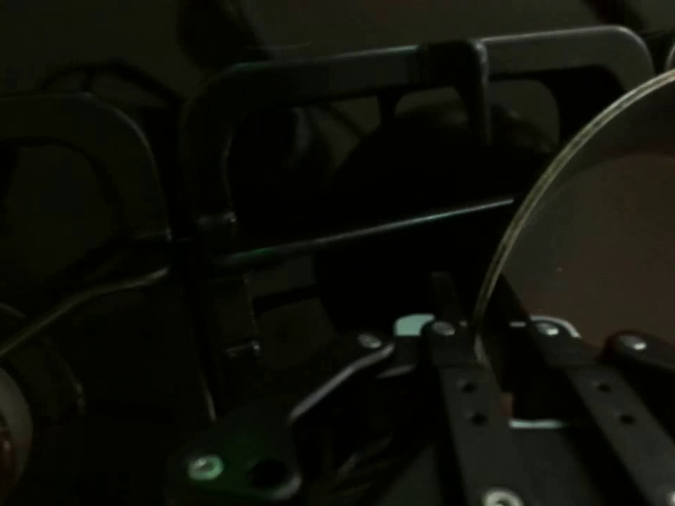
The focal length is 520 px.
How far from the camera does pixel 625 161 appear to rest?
0.17 meters

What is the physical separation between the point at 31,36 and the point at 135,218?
0.08 meters

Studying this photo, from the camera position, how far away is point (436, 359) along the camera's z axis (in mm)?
109

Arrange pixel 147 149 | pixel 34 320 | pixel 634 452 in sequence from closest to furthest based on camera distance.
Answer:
pixel 634 452 < pixel 34 320 < pixel 147 149

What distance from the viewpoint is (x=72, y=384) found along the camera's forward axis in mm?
207

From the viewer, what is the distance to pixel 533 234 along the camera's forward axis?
16.8 cm

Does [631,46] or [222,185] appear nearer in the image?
[222,185]

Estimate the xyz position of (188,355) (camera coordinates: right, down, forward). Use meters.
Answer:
(-0.060, 0.042, 0.214)

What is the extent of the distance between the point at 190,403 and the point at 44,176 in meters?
0.10

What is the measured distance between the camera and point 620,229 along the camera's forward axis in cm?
17.2

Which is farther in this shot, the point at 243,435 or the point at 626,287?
the point at 626,287

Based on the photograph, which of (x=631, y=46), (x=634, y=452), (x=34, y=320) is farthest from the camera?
(x=631, y=46)

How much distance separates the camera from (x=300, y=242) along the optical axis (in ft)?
0.60

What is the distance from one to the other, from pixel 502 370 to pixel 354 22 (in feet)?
0.57

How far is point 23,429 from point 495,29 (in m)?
0.27

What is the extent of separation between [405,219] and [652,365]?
0.325 feet

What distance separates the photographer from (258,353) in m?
0.20

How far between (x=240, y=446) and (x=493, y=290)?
8.9cm

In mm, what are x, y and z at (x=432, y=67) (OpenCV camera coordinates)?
(36, -71, 196)

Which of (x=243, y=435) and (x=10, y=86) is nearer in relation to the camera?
(x=243, y=435)

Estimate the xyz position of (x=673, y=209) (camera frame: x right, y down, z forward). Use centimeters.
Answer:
(11.7, -1.5, 17.3)

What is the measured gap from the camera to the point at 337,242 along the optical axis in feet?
0.60

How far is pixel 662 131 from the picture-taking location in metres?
0.16
